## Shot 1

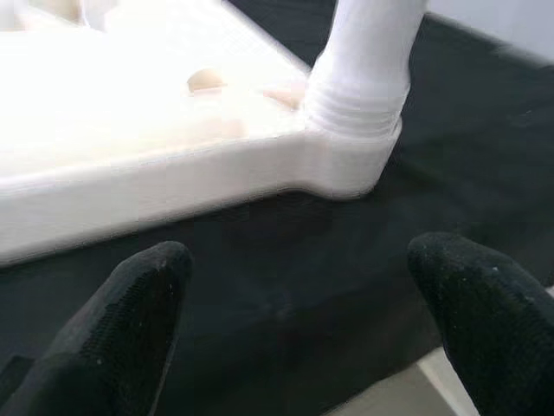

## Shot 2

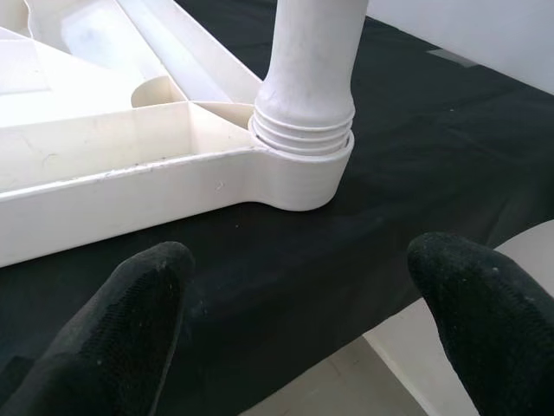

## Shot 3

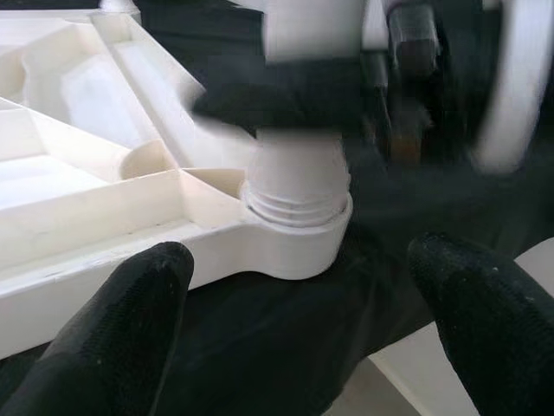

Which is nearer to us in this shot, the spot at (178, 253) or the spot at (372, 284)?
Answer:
spot at (178, 253)
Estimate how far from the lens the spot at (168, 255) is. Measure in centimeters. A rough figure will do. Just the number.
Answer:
9
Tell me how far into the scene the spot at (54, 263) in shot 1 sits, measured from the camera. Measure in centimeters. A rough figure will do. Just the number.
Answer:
15
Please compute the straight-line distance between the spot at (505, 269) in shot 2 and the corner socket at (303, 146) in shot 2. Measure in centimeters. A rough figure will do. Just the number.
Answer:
12
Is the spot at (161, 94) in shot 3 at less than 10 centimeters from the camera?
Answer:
No
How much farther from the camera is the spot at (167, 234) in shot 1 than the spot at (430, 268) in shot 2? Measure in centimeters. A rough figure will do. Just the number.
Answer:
8
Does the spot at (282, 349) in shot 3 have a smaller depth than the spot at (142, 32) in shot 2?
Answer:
Yes
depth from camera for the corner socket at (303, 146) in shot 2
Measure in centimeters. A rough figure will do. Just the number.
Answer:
18
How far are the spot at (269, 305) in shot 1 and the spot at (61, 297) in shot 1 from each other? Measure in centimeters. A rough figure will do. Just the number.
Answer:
8
